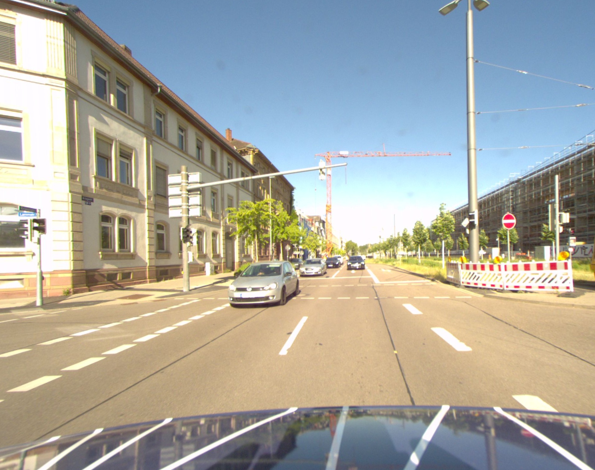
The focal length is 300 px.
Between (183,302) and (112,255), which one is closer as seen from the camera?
(183,302)

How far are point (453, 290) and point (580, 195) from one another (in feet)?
198

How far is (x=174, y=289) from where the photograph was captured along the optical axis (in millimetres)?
17230

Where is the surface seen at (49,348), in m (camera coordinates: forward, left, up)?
(6.69, 4.86, -2.31)

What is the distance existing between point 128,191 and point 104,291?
5508 mm

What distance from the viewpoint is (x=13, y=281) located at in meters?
14.0

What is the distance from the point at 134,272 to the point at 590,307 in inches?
794

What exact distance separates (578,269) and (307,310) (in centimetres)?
1167

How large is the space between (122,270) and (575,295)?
20.5 metres

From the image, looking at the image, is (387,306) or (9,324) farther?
(9,324)

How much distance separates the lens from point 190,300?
1314cm

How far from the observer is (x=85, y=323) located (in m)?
9.13

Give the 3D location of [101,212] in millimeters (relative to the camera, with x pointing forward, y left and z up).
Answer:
(16376, 9284, 981)

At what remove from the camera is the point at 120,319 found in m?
9.51

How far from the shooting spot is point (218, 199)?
28827 mm

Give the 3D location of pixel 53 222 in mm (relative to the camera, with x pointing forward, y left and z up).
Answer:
(14468, 10006, 411)

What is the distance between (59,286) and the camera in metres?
14.3

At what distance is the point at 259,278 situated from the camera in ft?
37.6

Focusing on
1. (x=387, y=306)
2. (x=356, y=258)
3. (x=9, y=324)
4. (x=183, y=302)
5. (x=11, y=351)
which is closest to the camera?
(x=11, y=351)

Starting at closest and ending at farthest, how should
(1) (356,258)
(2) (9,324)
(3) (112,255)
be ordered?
(2) (9,324) < (3) (112,255) < (1) (356,258)

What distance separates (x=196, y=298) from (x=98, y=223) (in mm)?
6299

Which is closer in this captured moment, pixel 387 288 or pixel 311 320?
pixel 311 320

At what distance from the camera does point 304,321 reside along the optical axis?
7.70m
